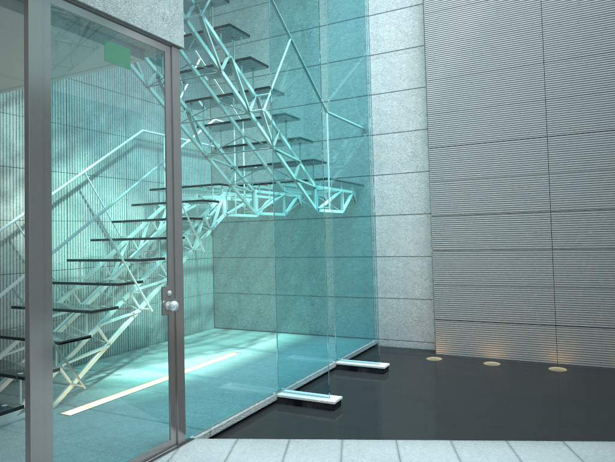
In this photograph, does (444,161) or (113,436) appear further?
(444,161)

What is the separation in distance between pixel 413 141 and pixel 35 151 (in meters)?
3.73

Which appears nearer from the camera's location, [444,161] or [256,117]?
[256,117]

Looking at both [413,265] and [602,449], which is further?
[413,265]

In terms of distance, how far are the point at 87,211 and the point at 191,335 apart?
0.91 metres

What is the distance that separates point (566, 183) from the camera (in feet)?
14.2

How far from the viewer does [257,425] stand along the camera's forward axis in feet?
10.2

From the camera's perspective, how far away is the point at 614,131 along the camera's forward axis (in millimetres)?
4192

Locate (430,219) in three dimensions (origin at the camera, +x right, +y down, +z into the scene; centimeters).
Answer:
(113, 7, 487)

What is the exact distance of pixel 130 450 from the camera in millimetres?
2416

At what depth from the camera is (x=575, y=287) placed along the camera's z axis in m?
4.30

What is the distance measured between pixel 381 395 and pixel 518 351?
1532 mm

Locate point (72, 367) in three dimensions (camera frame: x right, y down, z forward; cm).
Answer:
(-95, 63, 216)

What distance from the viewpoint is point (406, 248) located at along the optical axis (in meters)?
5.13

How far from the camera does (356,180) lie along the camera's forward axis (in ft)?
14.3

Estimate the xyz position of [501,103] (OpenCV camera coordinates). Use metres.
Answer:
(1.67, -0.94, 4.60)

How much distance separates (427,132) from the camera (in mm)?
5064

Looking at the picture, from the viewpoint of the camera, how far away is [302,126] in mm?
3536

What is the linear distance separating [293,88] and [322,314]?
151cm

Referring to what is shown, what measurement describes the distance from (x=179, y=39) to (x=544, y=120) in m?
3.11

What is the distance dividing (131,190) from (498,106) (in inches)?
132

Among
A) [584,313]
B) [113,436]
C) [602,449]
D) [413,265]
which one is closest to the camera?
[113,436]

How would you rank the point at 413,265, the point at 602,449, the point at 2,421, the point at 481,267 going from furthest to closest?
the point at 413,265 > the point at 481,267 > the point at 2,421 > the point at 602,449
